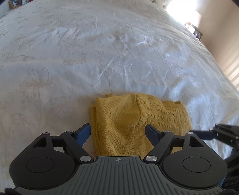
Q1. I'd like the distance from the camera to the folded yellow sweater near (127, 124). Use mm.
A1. 173 mm.

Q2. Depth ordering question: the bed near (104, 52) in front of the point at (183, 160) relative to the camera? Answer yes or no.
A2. No.

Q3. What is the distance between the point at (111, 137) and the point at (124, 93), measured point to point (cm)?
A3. 9.1 cm.

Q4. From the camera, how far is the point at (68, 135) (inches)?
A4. 3.4 in.

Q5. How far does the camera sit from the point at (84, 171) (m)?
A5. 0.050 m.

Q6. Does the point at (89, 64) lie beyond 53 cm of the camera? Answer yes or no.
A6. No.

